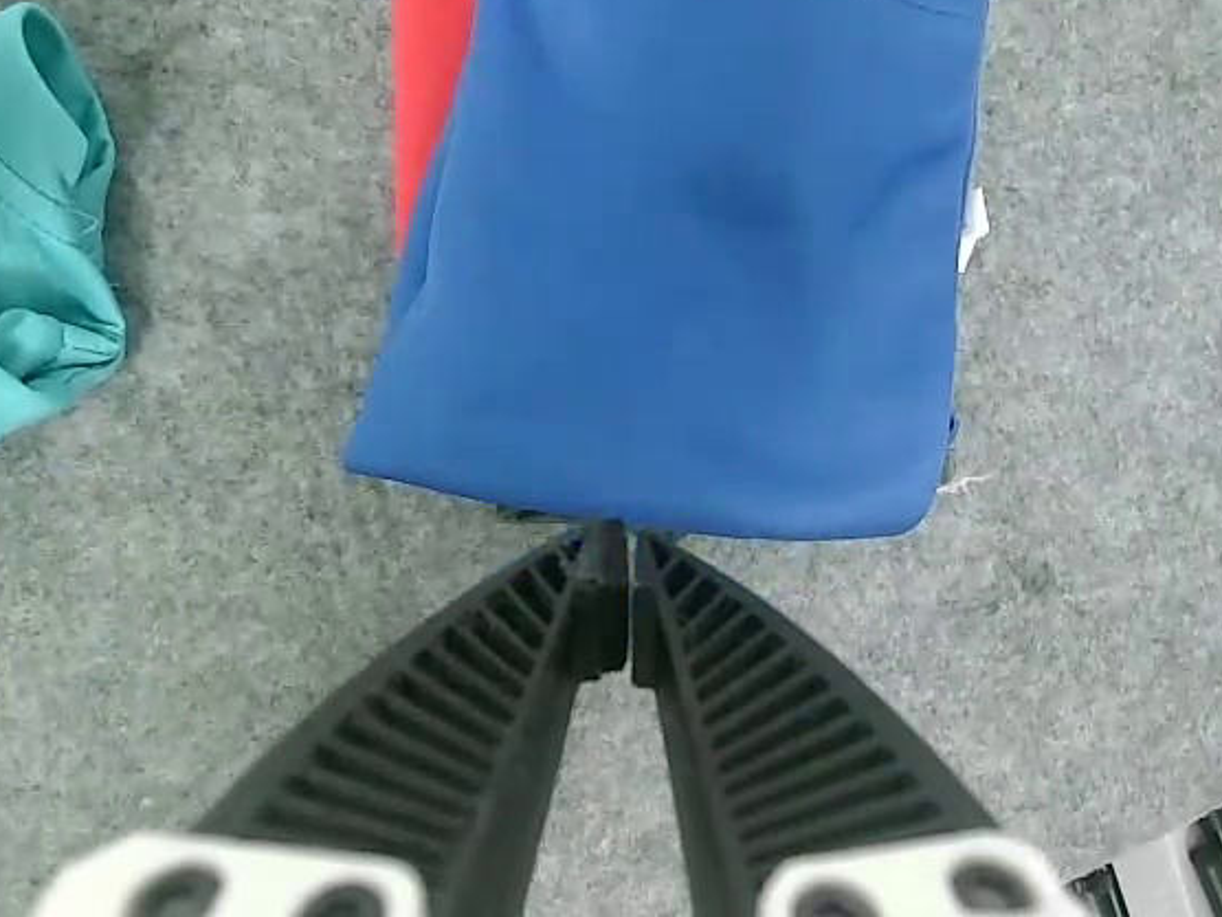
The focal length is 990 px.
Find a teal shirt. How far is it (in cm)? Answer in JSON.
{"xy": [25, 236], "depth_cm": 24.6}
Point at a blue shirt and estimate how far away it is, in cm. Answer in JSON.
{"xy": [695, 216], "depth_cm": 25.4}
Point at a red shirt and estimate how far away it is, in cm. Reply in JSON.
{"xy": [427, 60], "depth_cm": 27.8}
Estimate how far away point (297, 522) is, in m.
0.287
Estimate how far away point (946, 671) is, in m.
0.336
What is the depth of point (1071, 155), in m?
0.358
